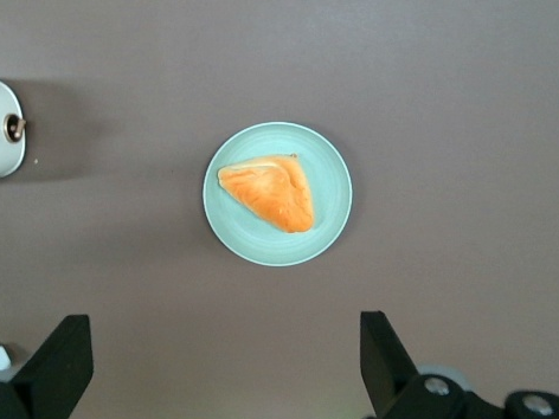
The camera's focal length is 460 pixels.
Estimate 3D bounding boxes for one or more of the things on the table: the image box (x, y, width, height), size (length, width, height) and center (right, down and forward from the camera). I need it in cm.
1. light green plate: [203, 122, 149, 144], [19.7, 19.6, 1.6], [-0.3, -2.0, 63.3] cm

